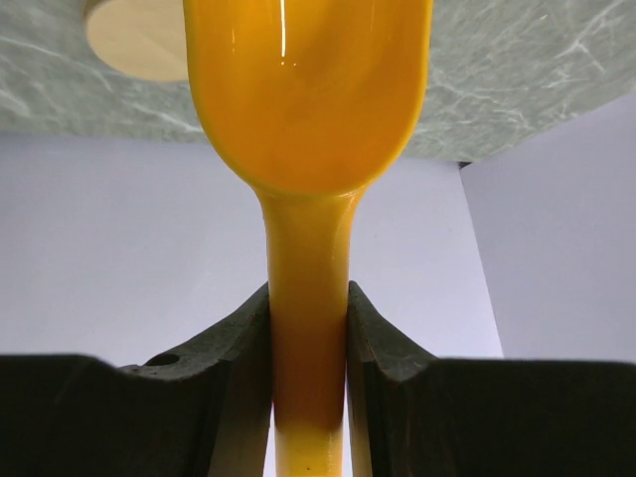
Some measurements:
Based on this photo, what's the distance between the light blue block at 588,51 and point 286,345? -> Not in the image
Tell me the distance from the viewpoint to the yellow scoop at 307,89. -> Roughly 0.09 metres
